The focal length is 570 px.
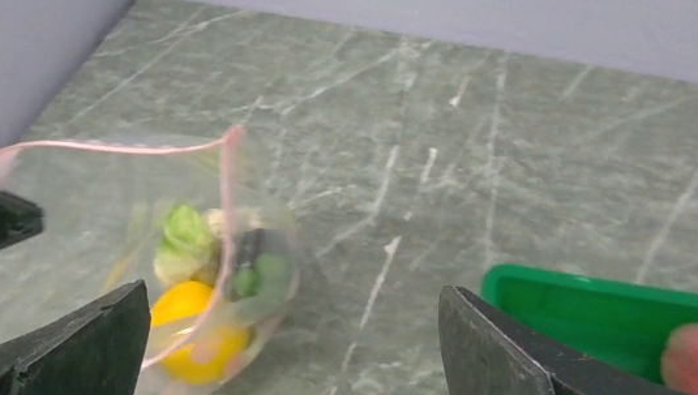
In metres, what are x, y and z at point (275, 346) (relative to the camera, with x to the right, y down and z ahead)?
(-0.066, 0.134, 0.502)

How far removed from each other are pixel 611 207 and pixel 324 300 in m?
0.280

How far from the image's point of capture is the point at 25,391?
82 millimetres

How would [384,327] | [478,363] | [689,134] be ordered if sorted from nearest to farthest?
[478,363], [384,327], [689,134]

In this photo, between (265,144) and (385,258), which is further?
(265,144)

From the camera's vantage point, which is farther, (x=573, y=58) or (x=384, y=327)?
(x=573, y=58)

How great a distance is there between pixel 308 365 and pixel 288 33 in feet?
1.452

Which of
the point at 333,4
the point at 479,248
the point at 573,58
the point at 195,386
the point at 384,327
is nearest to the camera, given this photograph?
the point at 195,386

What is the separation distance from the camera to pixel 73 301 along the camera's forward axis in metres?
0.553

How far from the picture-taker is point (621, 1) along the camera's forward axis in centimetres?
58.2

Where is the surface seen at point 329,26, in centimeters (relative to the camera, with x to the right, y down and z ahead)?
(-2.7, -21.8, 73.7)

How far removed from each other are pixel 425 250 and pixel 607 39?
0.305m

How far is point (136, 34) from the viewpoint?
2.580ft

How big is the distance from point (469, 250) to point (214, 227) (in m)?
0.236

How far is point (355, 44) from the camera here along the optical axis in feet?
2.333

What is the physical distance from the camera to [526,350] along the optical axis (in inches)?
3.80

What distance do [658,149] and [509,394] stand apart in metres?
0.552

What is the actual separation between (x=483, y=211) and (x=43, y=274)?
45.8cm

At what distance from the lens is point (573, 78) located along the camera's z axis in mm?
635

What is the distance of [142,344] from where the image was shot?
0.458ft

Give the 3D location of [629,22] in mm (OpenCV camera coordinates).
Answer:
(282, -176, 596)

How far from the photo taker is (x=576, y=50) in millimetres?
642

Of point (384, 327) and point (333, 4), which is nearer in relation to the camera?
point (384, 327)
